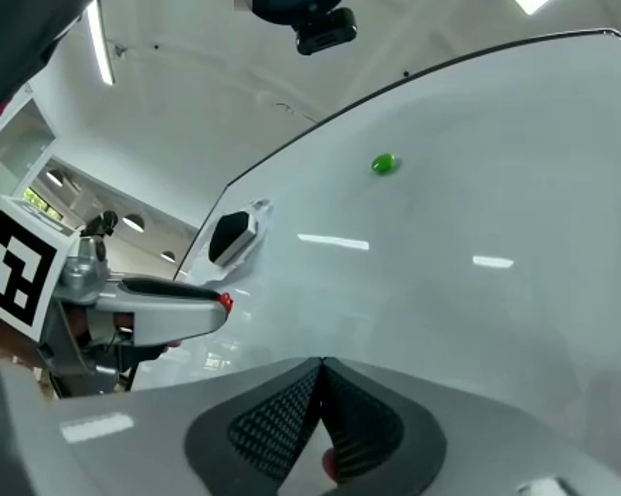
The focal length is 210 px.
If I'm looking through this camera, how far away is the spot at pixel (434, 289) in inches? Number only. Answer: 5.4
If I'm looking through this camera, how far away is the spot at pixel (482, 204) in inches? Number only. Answer: 5.5
If I'm looking through this camera, how far away is the spot at pixel (475, 217) in inches? Number only. Answer: 5.5
If I'm looking through this camera, how far away is the spot at pixel (257, 386) in inches? Number only. Answer: 2.7
If I'm looking through this camera, how far away is the spot at pixel (180, 315) in inches? Number only. Answer: 5.6
